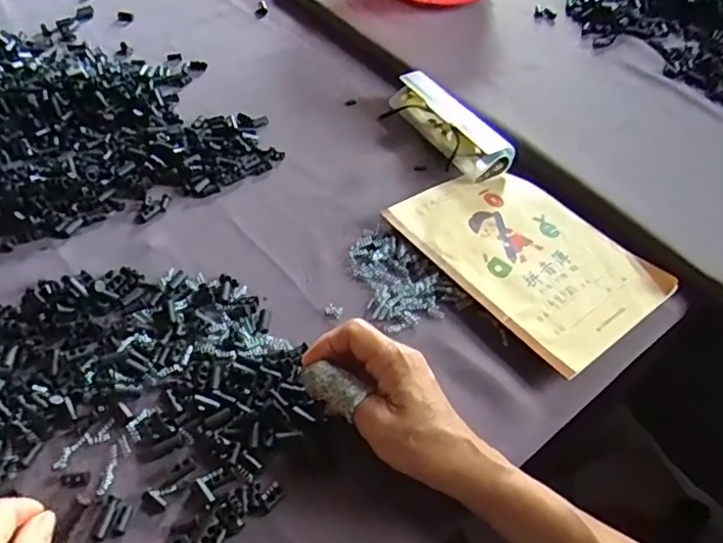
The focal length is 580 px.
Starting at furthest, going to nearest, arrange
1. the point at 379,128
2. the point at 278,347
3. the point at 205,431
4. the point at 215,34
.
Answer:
the point at 215,34 → the point at 379,128 → the point at 278,347 → the point at 205,431

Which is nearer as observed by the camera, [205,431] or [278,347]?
[205,431]

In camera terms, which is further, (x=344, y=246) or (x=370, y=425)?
(x=344, y=246)

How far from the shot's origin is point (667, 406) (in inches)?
23.93

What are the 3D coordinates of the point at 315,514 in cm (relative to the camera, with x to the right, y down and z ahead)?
(-2.8, 14.9, 35.6)

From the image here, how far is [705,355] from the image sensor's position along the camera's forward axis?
0.530 metres

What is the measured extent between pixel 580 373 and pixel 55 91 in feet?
1.778

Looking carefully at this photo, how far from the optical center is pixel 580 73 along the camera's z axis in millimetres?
752

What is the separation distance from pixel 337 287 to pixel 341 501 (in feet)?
0.557

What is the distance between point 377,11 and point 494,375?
20.94 inches

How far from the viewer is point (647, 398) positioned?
620 mm

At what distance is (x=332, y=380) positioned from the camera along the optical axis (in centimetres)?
36.2

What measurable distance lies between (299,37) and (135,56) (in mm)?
195

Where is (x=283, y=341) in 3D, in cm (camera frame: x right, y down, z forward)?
(-5.8, 5.2, 42.9)

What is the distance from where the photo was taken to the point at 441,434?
335 millimetres

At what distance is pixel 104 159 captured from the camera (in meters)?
0.535

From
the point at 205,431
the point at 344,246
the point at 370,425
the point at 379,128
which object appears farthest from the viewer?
the point at 379,128

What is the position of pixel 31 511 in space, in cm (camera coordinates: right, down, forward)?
(-17.9, 13.1, 31.5)

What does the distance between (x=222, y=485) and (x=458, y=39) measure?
0.568 m

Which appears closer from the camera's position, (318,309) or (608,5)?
(318,309)

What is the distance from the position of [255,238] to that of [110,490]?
23.0cm

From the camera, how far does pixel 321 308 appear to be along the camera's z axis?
0.453m

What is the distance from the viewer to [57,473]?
1.175ft
